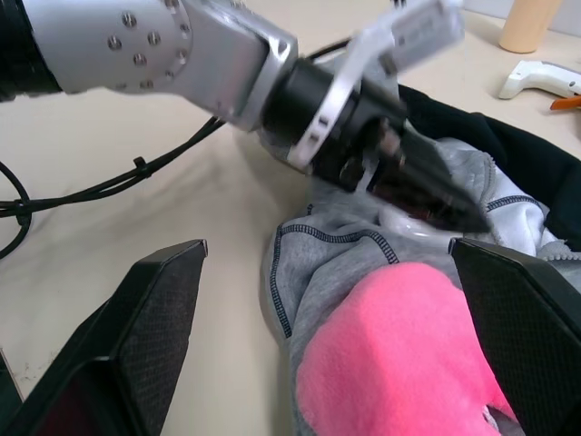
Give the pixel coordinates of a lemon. not in view
Let me know the depth of the point at <412, 30>. about 0.176 meters
Please tell me the depth of the pink plush toy near <399, 355> as seen from the camera. about 0.128 meters
camera to the point at <328, 319> distance pls about 0.157 meters
